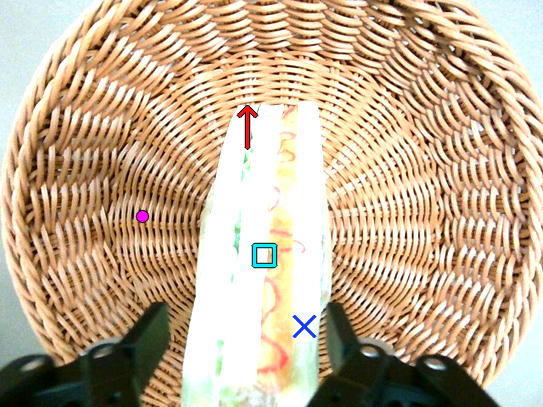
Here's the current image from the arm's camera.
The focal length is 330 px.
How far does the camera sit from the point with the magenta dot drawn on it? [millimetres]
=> approximately 215 mm
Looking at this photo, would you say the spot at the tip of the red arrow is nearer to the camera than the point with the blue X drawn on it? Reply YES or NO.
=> NO
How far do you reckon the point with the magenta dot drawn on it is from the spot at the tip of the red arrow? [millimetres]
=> approximately 99 mm
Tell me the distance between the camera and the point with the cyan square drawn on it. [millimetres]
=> approximately 132 mm
